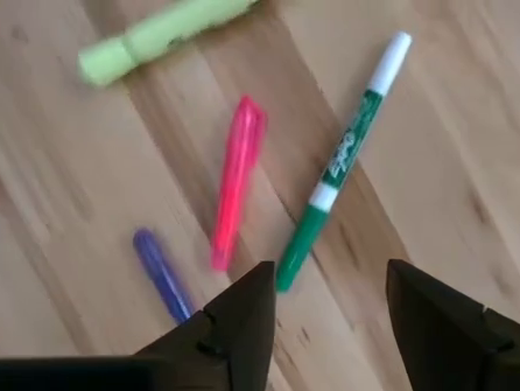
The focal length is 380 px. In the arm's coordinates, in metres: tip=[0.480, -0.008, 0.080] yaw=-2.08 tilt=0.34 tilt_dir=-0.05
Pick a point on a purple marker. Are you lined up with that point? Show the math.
Purple marker: pixel (177, 301)
Where the gripper would land: (346, 238)
Error right in the image ≈ -0.086 m
Error up in the image ≈ -0.034 m
Image right, in the arm's axes = (cos(yaw), sin(yaw)) = (cos(-2.08), sin(-2.08)) = (-0.487, -0.873)
Image up, in the arm's axes = (-sin(yaw), cos(yaw)) = (0.873, -0.487)
Move = error right * image right + error up * image up = -0.086 * (-0.487, -0.873) + (-0.034) * (0.873, -0.487) = (0.012, 0.092) m
Target = tip + move = (0.480, -0.008) + (0.012, 0.092) = (0.492, 0.084) m
Length of the move = sqrt(0.012^2 + 0.092^2) = 0.093 m
Lined up (within 0.02 m)? 0.093 >= 0.02, so no
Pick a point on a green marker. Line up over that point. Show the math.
Green marker: pixel (353, 139)
Where the gripper would land: (346, 238)
Error right in the image ≈ 0.004 m
Error up in the image ≈ 0.048 m
Image right, in the arm's axes = (cos(yaw), sin(yaw)) = (cos(-2.08), sin(-2.08)) = (-0.487, -0.873)
Image up, in the arm's axes = (-sin(yaw), cos(yaw)) = (0.873, -0.487)
Move = error right * image right + error up * image up = 0.004 * (-0.487, -0.873) + 0.048 * (0.873, -0.487) = (0.040, -0.027) m
Target = tip + move = (0.480, -0.008) + (0.040, -0.027) = (0.520, -0.035) m
Length of the move = sqrt(0.040^2 + (-0.027)^2) = 0.048 m
Lined up before the move (within 0.02 m)? 0.048 >= 0.02, so no
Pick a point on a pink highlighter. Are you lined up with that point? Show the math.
Pink highlighter: pixel (250, 118)
Where the gripper would land: (346, 238)
Error right in the image ≈ -0.047 m
Error up in the image ≈ 0.059 m
Image right, in the arm's axes = (cos(yaw), sin(yaw)) = (cos(-2.08), sin(-2.08)) = (-0.487, -0.873)
Image up, in the arm's axes = (-sin(yaw), cos(yaw)) = (0.873, -0.487)
Move = error right * image right + error up * image up = -0.047 * (-0.487, -0.873) + 0.059 * (0.873, -0.487) = (0.074, 0.012) m
Target = tip + move = (0.480, -0.008) + (0.074, 0.012) = (0.554, 0.004) m
Length of the move = sqrt(0.074^2 + 0.012^2) = 0.075 m
Lined up (within 0.02 m)? 0.075 >= 0.02, so no
